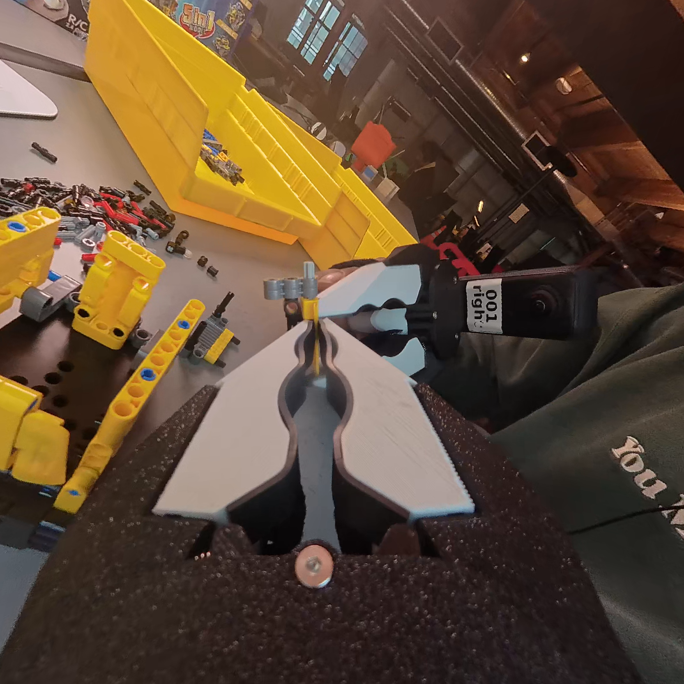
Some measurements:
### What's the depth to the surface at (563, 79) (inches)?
176

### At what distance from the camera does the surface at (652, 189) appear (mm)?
4859

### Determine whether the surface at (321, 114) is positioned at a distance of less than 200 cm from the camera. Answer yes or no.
no

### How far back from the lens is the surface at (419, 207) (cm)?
411

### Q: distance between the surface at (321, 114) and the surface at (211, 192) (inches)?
188

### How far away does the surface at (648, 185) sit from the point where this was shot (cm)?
496

